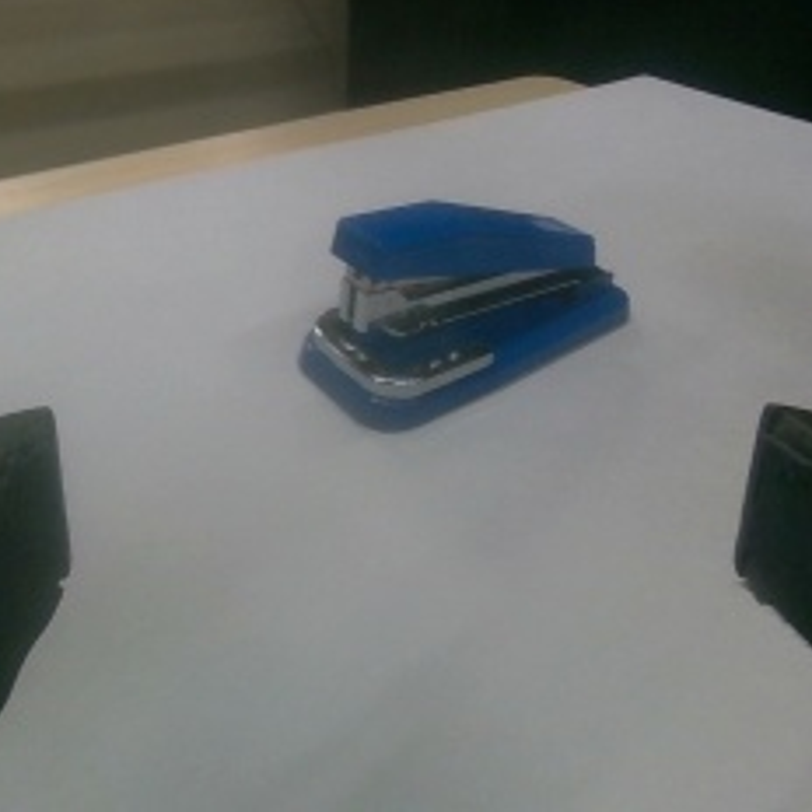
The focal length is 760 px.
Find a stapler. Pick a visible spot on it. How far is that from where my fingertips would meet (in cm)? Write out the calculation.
Where the fingertips would meet: at (387, 442), depth: about 11.4 cm
Stapler: at (477, 292), depth: about 27.3 cm
Ahead = object depth - fingertip depth = 27.3 - 11.4 = 15.9 cm
Right of the fingertips: about 4.6 cm
Down from the fingertips: about -4.3 cm
Distance = sqrt(ahead^2 + right^2 + down^2) = sqrt(15.9^2 + 4.6^2 + (-4.3)^2) = 17.1 cm
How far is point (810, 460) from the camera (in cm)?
7.7
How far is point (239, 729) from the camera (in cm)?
16.9
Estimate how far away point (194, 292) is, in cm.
31.9
